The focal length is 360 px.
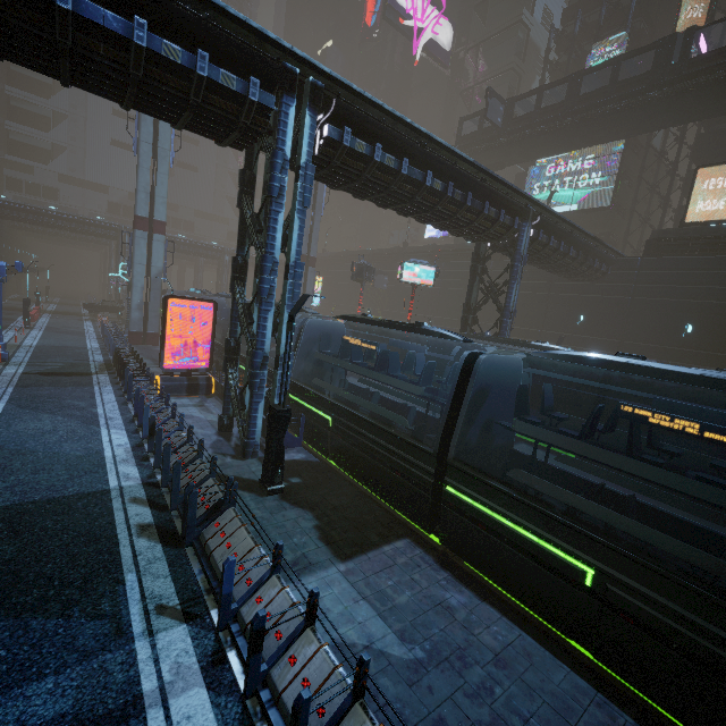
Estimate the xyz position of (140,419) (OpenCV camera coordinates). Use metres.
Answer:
(-8.20, 2.07, 13.35)

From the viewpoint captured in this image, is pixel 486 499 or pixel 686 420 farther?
pixel 486 499

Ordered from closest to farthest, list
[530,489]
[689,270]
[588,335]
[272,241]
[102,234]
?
[530,489] < [272,241] < [689,270] < [588,335] < [102,234]

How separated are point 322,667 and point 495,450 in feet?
21.6

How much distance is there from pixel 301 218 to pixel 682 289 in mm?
26360

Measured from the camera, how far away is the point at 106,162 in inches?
3046

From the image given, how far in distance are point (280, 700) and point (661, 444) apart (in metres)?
7.97

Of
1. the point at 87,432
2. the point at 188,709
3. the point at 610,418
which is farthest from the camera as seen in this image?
the point at 87,432

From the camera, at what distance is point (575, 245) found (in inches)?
907

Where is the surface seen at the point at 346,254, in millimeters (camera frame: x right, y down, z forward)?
(-2512, -16545, 55438)

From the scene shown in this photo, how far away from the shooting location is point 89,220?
48719 millimetres

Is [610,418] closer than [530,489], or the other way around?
[610,418]

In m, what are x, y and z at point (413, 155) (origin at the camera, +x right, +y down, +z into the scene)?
(1.90, -7.81, 13.69)

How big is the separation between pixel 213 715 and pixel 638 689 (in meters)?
6.59

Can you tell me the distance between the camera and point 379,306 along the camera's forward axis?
48.3m

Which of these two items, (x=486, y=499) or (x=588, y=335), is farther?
(x=588, y=335)

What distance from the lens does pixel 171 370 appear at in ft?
57.8

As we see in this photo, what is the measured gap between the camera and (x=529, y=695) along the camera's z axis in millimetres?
5559

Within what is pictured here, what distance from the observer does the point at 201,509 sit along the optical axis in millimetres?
8320

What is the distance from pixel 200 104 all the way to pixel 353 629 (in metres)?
12.9

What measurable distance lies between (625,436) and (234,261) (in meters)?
12.8

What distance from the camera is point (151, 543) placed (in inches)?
300

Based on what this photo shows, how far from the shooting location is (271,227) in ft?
36.2
